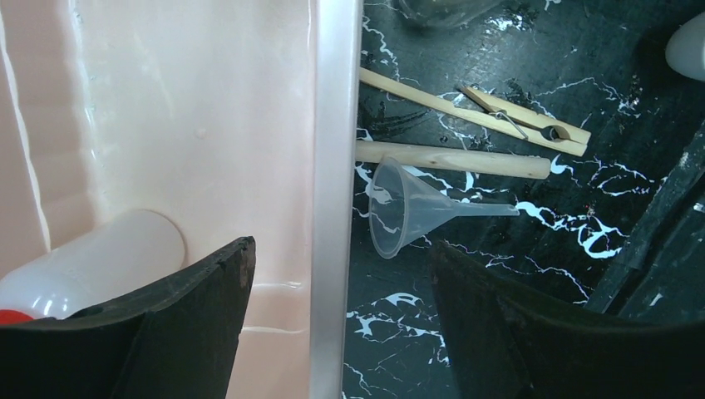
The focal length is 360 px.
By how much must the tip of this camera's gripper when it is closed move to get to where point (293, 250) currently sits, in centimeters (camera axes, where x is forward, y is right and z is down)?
(12.4, -3.7, 1.8)

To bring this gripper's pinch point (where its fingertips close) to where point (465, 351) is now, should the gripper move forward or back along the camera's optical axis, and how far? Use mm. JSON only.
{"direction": "back", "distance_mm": 44}

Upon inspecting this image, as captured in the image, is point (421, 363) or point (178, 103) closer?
point (178, 103)

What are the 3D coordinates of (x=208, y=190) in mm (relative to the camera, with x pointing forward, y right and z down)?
(263, -101, -9)

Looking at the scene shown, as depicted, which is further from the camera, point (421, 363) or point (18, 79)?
point (421, 363)

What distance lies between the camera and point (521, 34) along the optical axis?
0.225m

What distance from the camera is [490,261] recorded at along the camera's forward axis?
0.272 metres

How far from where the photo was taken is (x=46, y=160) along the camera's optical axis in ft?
0.738

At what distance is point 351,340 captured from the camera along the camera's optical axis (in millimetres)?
298

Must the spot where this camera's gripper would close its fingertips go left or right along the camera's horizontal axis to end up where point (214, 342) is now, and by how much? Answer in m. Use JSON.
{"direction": "left", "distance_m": 0.036}

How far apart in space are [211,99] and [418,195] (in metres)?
0.158

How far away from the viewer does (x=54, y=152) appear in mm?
230

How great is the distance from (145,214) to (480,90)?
252 millimetres

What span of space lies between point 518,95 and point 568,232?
0.356ft

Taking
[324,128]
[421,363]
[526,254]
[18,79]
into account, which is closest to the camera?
[324,128]

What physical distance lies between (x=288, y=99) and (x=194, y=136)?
7.2 cm

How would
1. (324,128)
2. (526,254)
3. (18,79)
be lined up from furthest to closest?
(526,254)
(18,79)
(324,128)

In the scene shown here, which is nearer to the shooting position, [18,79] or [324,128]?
[324,128]

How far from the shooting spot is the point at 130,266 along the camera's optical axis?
22.2 centimetres

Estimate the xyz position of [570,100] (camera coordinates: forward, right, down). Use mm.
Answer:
(235, 149, -67)

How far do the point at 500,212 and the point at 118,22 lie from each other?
28.9 cm

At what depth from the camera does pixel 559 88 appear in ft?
0.765

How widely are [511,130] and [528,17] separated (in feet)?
0.226

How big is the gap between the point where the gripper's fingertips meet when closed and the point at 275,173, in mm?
124

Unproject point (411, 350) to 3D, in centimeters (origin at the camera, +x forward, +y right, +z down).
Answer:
(29.8, 5.5, 12.3)

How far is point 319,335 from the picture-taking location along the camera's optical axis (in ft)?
0.424

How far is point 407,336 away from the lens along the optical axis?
29.4 cm
